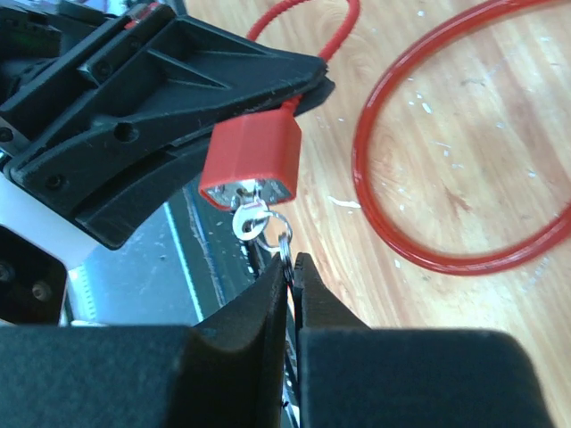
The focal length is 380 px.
Prompt: What depth does the camera see pixel column 116, row 37 at, in centimetres?
Response: 16.9 cm

Prompt: I'd like to know how much farther pixel column 388, row 222 is than pixel column 495, row 183 from where the camera is. Use centimetres.
Response: 5.9 cm

Prompt: Find the depth of pixel column 505, row 60. Use centimetres.
Response: 24.4 cm

Prompt: Distance of pixel column 309, row 163 from the lens, in centimetres?
Response: 36.6 cm

